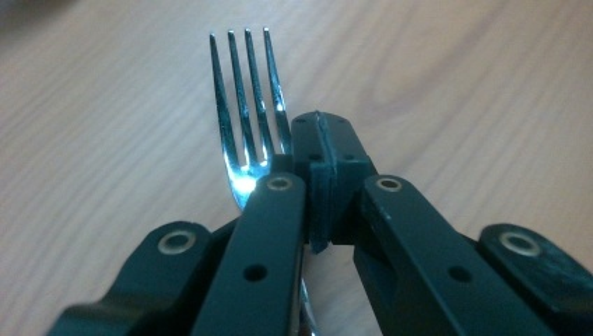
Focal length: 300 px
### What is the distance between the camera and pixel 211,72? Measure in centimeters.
10

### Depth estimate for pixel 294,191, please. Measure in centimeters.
7

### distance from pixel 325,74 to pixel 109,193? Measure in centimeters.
8

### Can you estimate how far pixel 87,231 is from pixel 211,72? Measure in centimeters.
6

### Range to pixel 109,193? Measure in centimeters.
9

